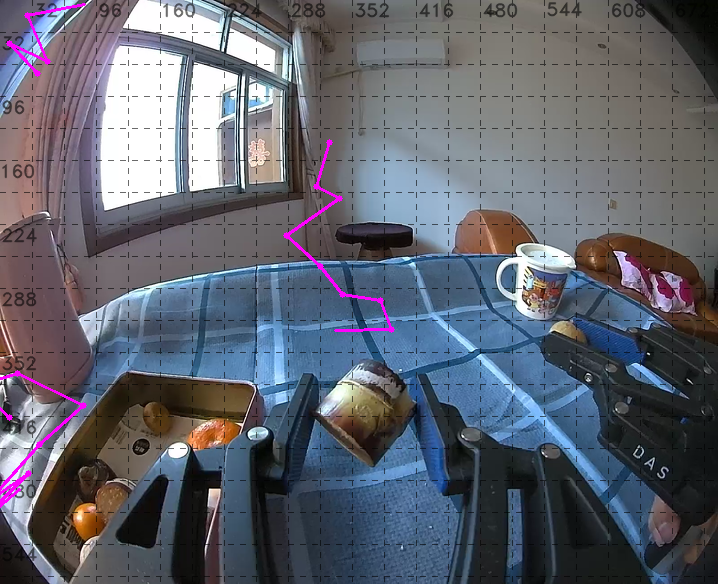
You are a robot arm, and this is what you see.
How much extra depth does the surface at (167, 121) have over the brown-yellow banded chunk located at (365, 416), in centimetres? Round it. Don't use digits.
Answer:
Eighty centimetres
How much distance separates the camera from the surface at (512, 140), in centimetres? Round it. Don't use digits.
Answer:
One hundred seventy-nine centimetres
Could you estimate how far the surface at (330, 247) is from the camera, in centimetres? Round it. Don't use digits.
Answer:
Two hundred forty-seven centimetres
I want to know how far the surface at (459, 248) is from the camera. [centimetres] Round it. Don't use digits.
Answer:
One hundred ninety-one centimetres
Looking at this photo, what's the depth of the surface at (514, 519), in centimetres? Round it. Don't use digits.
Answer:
Twelve centimetres
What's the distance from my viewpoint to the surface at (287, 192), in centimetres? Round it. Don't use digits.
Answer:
Two hundred four centimetres
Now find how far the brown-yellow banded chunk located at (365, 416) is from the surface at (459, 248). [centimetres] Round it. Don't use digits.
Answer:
Two hundred two centimetres
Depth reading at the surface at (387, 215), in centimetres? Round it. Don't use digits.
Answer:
Two hundred forty-four centimetres
